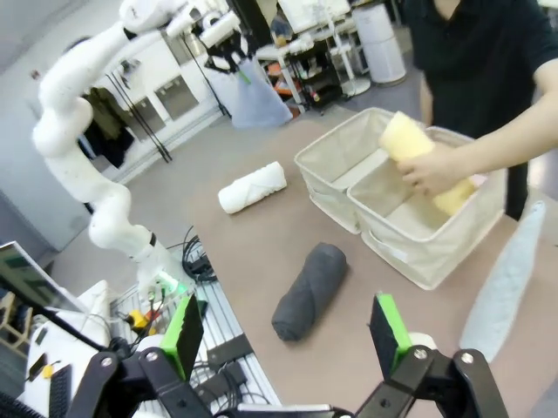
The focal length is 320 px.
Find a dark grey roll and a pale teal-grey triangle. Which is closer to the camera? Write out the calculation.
Dark grey roll: at (310, 289), depth ≈ 57.8 cm
Pale teal-grey triangle: at (508, 284), depth ≈ 37.1 cm
Depths: 37.1 < 57.8
Closer to the camera: pale teal-grey triangle
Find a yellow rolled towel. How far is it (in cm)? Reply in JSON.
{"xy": [406, 139], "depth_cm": 54.5}
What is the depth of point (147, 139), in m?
3.99
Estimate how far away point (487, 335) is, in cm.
39.0
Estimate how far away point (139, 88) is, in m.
3.64
